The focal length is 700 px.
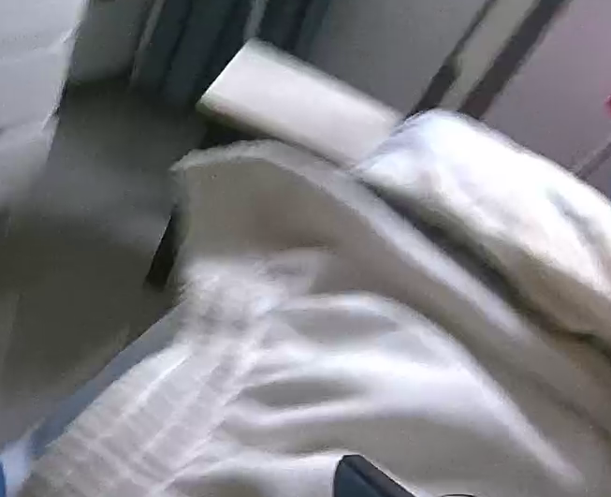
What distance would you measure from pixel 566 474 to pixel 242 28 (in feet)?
5.64

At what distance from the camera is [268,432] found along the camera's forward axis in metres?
0.30

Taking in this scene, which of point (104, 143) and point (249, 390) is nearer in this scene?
point (249, 390)

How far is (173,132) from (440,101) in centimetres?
85.7

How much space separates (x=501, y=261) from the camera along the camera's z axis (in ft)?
1.58

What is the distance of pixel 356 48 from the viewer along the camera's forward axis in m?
1.95

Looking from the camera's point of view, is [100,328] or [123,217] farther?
[123,217]

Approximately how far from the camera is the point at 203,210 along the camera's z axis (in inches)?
17.90

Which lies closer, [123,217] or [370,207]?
[370,207]

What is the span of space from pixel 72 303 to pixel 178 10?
1060 millimetres

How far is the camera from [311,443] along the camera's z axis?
0.30 m

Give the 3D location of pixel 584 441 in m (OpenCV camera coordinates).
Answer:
(0.181, 0.116, 0.409)

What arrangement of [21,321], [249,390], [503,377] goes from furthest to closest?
[21,321], [503,377], [249,390]

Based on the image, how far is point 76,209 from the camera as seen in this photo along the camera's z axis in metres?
1.49

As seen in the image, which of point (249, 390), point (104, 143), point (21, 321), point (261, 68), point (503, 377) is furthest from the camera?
point (104, 143)

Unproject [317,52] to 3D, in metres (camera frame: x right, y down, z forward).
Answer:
(0.048, -0.568, 1.998)

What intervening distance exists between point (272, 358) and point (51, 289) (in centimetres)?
103.4

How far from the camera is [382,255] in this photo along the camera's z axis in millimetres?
445

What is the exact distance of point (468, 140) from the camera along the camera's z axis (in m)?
0.74

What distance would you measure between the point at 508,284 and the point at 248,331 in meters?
0.21

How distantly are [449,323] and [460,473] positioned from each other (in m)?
0.11

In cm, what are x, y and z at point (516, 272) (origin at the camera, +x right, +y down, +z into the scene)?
(14.9, 1.5, 47.9)

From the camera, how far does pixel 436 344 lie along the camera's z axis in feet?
1.28
